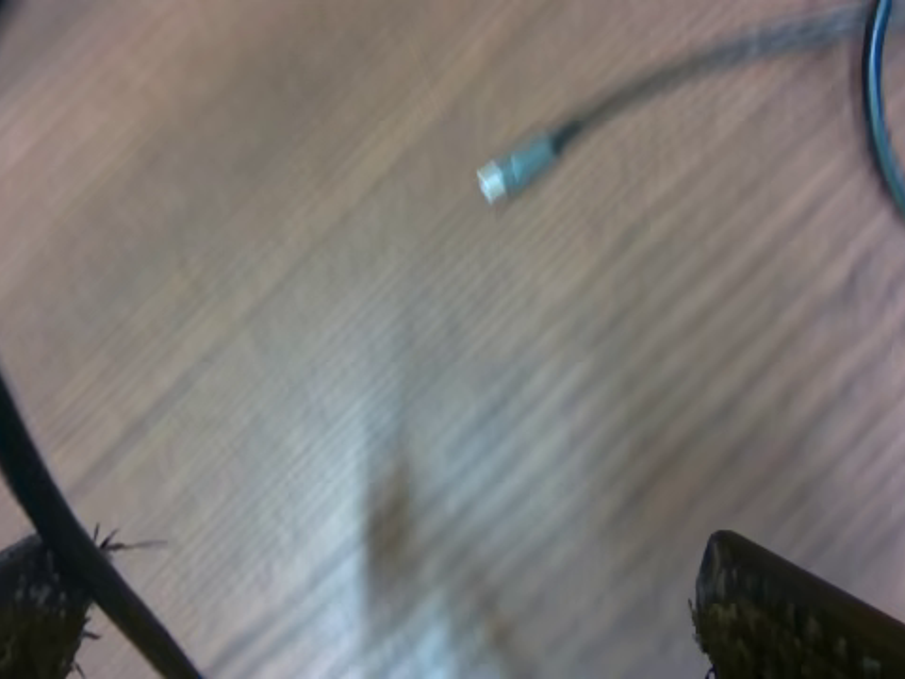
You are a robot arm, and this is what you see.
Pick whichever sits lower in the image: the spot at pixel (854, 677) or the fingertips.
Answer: The spot at pixel (854, 677).
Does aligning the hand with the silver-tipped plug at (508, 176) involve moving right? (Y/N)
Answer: Y.
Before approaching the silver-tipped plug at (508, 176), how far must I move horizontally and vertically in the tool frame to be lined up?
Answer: 35 millimetres right / 33 millimetres up.
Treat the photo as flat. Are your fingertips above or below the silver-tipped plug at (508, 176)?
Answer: Below.
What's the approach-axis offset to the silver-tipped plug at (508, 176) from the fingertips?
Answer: 146 millimetres forward.
